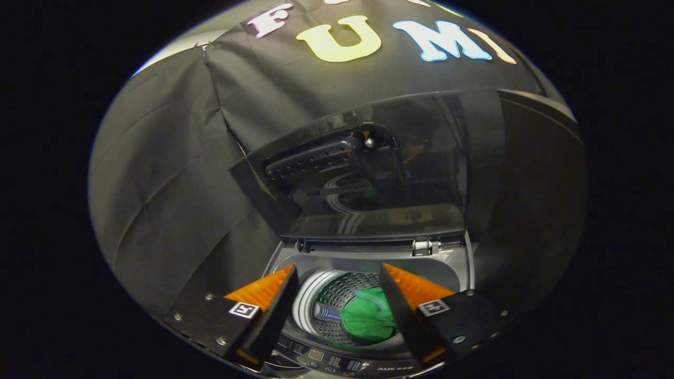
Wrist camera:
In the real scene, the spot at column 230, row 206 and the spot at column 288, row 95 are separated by 55.8 cm, point to point.
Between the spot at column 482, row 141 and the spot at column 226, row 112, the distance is 102.4 cm.
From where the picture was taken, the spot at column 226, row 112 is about 53.6 cm away.
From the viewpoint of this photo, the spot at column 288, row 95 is 54.0 cm away.
